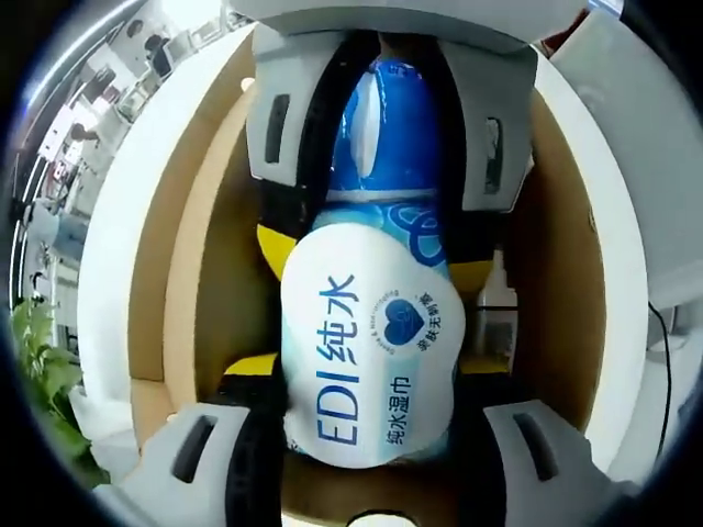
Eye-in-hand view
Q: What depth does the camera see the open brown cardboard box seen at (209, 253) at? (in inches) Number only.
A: 3.1
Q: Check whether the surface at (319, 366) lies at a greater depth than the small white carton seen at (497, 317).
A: Nope.
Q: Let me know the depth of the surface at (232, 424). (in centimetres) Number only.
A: 4.6
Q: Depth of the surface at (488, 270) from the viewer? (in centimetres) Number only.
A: 8.8
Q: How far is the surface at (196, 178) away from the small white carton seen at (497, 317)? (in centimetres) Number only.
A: 28.7
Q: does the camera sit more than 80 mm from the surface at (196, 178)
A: Yep.
